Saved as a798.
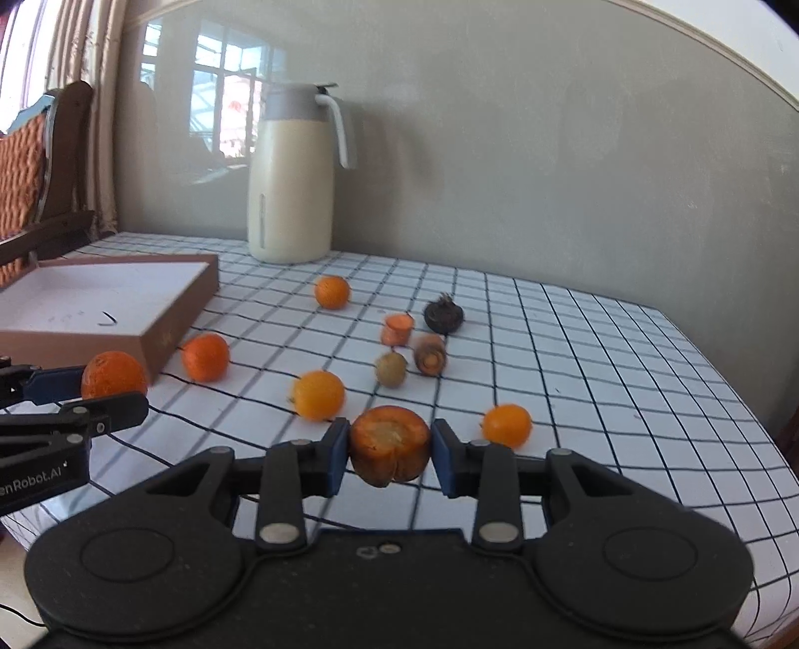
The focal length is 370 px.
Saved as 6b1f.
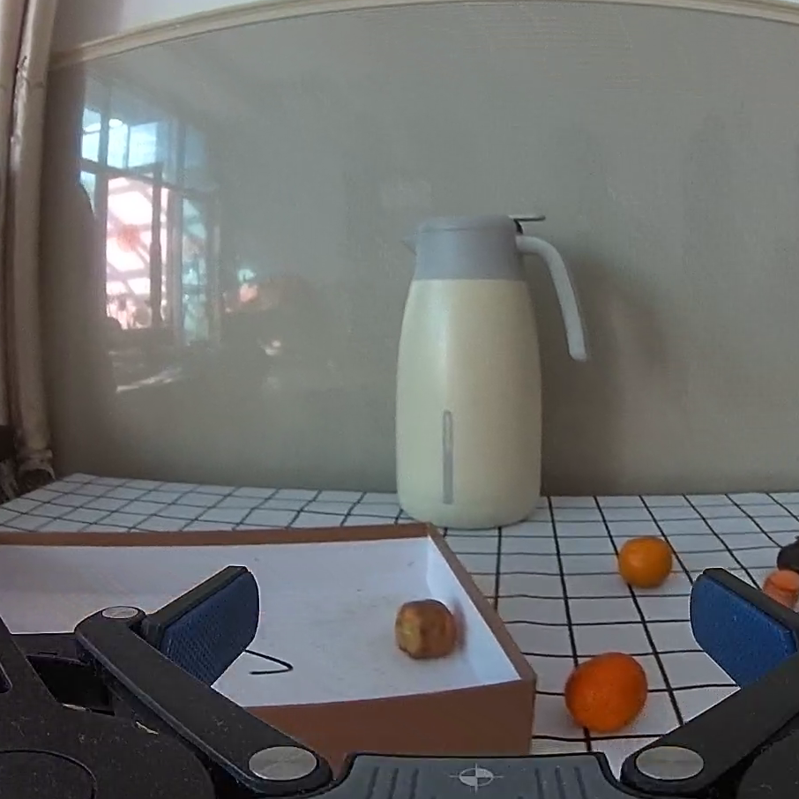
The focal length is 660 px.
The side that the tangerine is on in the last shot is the right.
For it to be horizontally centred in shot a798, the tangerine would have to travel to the right.
